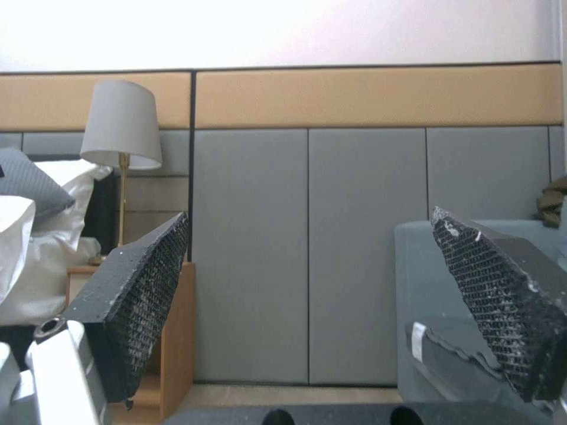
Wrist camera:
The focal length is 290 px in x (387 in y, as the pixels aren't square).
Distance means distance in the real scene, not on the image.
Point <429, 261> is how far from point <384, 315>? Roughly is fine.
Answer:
0.3 metres
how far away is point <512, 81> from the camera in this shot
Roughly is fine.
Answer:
1.3 metres
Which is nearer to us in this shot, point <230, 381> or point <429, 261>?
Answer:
Point <429, 261>
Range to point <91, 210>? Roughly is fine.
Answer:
1.2 metres
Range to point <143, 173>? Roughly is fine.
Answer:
1.3 metres
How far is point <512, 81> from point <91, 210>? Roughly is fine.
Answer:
1.9 metres
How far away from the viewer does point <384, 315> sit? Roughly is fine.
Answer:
1.3 metres
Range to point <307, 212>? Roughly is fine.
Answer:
1.3 metres
